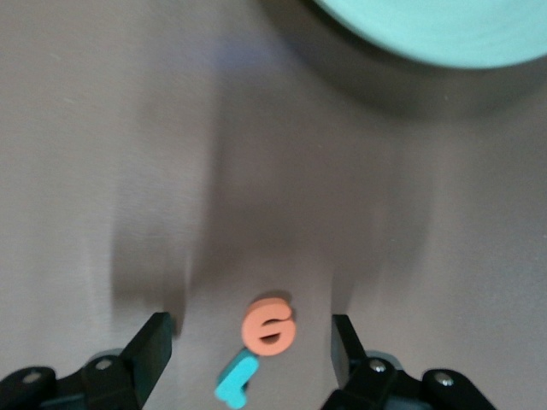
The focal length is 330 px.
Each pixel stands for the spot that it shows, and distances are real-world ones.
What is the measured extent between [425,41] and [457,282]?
12.1 cm

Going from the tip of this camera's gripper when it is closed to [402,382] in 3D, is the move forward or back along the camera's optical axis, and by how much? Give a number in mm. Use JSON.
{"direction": "back", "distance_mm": 57}

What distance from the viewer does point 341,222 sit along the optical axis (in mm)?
163

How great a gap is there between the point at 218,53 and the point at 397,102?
0.087m

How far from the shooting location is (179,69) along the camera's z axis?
145mm

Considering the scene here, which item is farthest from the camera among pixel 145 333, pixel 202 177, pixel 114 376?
pixel 202 177

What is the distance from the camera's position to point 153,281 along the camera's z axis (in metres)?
0.155

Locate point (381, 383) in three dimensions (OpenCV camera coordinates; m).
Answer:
(0.033, 0.054, 0.101)

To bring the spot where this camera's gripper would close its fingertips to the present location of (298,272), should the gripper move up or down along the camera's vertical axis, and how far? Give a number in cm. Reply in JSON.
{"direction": "up", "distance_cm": 2.7}

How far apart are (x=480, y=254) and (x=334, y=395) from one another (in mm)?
130

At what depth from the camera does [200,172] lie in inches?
5.98

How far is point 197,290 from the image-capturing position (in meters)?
0.158

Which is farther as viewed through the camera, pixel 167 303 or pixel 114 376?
pixel 167 303

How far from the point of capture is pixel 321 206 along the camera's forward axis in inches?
6.34

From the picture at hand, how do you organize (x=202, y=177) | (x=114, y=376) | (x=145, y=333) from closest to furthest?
1. (x=114, y=376)
2. (x=145, y=333)
3. (x=202, y=177)

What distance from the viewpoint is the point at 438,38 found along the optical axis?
140 millimetres

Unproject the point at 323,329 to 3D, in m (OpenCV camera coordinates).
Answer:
(0.024, 0.063, 0.169)

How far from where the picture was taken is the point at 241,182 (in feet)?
0.507

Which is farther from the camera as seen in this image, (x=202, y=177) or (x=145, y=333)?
(x=202, y=177)

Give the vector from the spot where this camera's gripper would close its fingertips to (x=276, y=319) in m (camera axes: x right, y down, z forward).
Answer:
(0.011, -0.005, -0.005)

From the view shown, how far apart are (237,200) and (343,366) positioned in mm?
83

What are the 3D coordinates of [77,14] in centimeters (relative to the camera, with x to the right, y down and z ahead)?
(-8.3, -8.1, 13.8)

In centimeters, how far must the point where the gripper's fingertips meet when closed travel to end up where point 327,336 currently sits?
3.9

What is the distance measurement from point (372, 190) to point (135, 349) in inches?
4.88

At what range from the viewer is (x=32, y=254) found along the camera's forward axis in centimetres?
14.6

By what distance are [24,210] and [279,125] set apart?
119 millimetres

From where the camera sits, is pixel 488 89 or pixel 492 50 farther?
pixel 488 89
